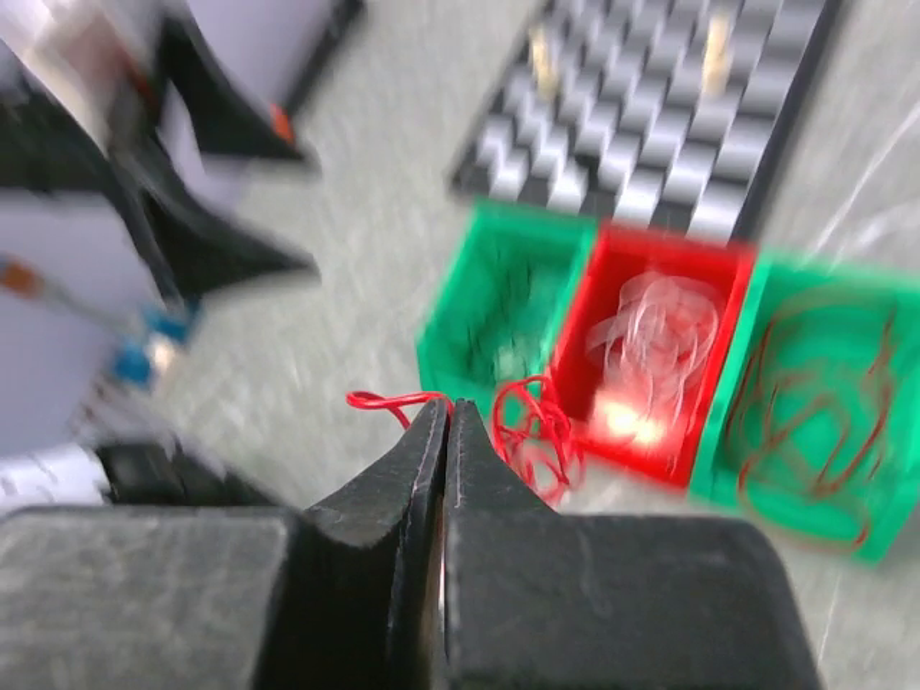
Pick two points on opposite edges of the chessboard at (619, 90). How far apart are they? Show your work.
True span ≈ 31.3 cm
Opposite edges: (506, 69), (793, 124)
Span in pixels = sqrt((793 - 506)^2 + (124 - 69)^2) = 292 px
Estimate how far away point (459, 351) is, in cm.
53.9
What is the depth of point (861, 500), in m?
0.39
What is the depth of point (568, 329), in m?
0.45
